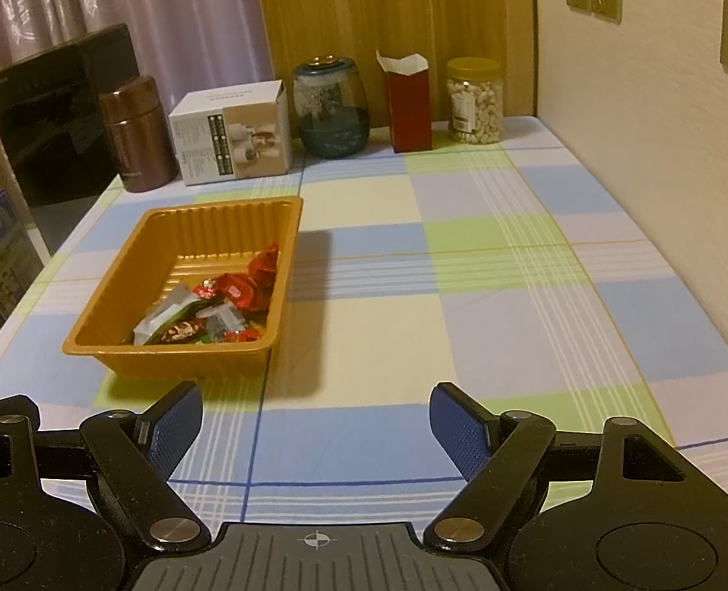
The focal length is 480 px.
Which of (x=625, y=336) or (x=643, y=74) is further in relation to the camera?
(x=643, y=74)

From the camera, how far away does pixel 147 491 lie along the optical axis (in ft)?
0.201

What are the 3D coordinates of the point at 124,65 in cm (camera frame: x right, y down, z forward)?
(-59.7, -58.7, 101.9)

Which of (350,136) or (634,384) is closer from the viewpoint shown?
(634,384)

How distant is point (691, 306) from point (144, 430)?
1.791 ft

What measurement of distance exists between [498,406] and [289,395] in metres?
0.183

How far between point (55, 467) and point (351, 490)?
0.973 feet

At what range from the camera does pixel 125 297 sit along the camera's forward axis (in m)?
0.498

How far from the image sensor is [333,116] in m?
0.766

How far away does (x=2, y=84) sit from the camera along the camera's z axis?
0.821 m

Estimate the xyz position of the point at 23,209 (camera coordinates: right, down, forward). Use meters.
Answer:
(-0.978, -0.243, 1.132)

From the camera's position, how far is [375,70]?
0.834 metres

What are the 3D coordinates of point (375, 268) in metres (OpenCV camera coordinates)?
(0.013, -0.031, 0.563)

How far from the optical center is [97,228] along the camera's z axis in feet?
2.325

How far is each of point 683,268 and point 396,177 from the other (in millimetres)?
446

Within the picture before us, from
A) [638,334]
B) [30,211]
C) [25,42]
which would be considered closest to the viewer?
[638,334]

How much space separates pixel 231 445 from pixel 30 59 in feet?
3.256

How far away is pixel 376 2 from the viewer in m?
0.753

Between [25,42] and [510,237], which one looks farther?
[25,42]

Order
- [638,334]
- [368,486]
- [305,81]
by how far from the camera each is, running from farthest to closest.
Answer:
[305,81] → [638,334] → [368,486]

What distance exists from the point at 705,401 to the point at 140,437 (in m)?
0.453

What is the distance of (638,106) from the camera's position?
1.722ft

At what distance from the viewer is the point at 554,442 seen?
89mm
